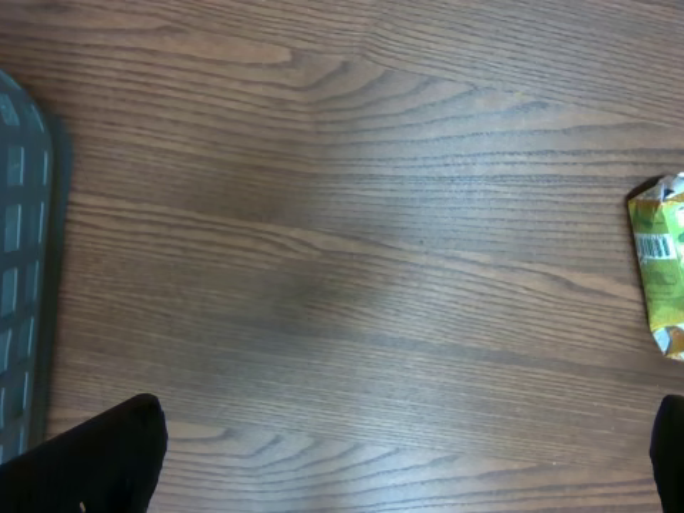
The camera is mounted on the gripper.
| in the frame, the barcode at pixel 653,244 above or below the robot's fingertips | above |
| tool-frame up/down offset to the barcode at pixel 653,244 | down 7 cm |
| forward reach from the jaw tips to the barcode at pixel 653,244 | 23 cm |
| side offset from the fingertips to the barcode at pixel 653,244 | right 18 cm |
